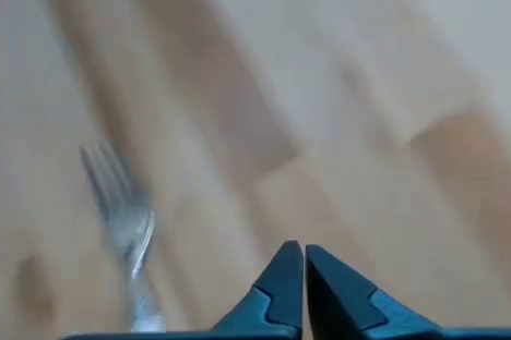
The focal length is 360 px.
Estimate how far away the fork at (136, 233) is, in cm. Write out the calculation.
Real size ≈ 2.5 cm
Endpoints: (108, 242), (155, 228)
Size in the image = √((155 − 108)² + (242 − 228)²) = 49 px
Depth = focal length × real size / size in the image = 360 × 2.5 / 49 = 18.4 cm
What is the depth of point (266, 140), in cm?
17.6
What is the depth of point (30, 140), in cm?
19.4
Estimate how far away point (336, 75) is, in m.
0.178
